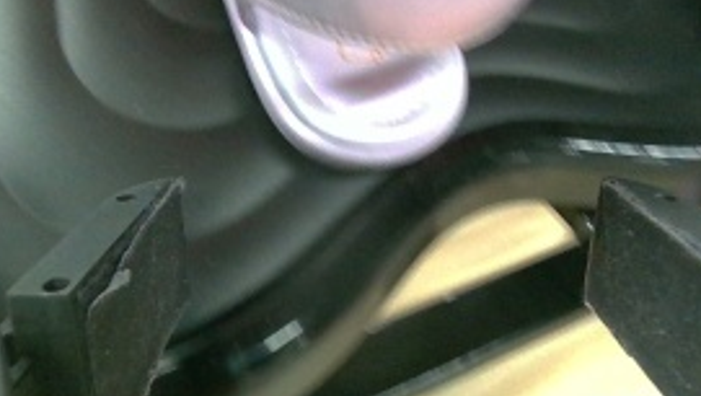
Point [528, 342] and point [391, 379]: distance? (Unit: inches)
2.4 inches
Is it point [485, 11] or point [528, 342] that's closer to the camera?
point [485, 11]
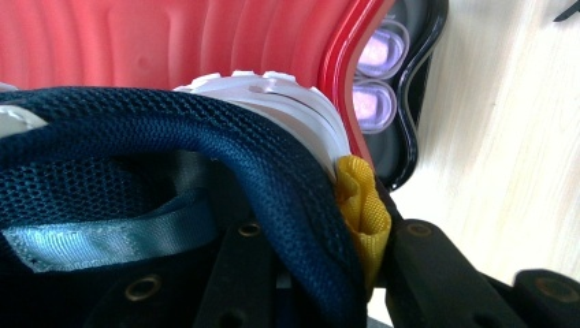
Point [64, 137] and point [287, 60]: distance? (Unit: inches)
5.6 inches
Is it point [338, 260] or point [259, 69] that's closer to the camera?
point [338, 260]
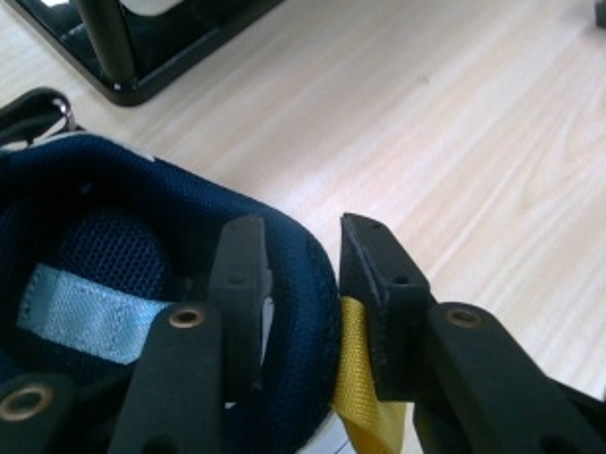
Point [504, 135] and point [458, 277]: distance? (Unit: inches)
3.3 inches
